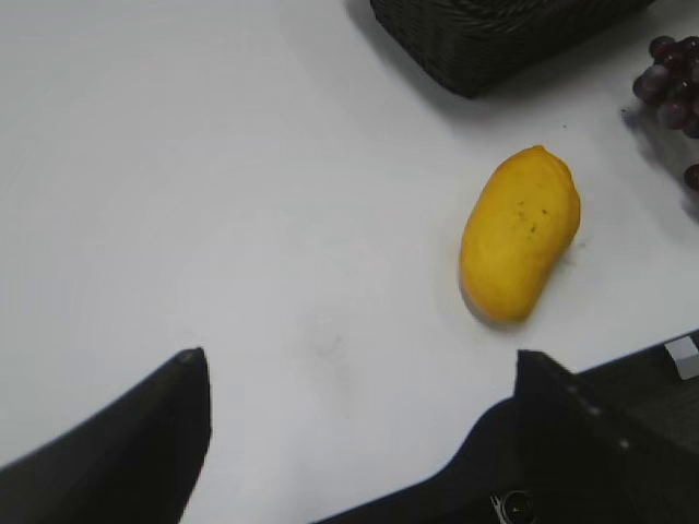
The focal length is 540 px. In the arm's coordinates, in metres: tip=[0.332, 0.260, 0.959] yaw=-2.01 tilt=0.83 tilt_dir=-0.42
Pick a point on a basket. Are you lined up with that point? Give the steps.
Basket: at (493, 39)
Where the gripper would land if it went straight down: (362, 471)
Gap right in the picture ≈ 0.087 m
Gap up in the picture ≈ 0.260 m
Picture right, in the arm's axes = (cos(yaw), sin(yaw)) = (cos(-2.01), sin(-2.01)) = (-0.425, -0.905)
Picture up, in the arm's axes = (-sin(yaw), cos(yaw)) = (0.905, -0.425)
Move = gap right × picture right + gap up × picture up = 0.087 × (-0.425, -0.905) + 0.260 × (0.905, -0.425) = (0.198, -0.189) m
Target = tip + move = (0.332, 0.260) + (0.198, -0.189) = (0.530, 0.071) m
Distance to move = √(0.198² + (-0.189)²) = 0.274 m
Lined up (within 0.02 m)? 0.274 ≥ 0.02, so no
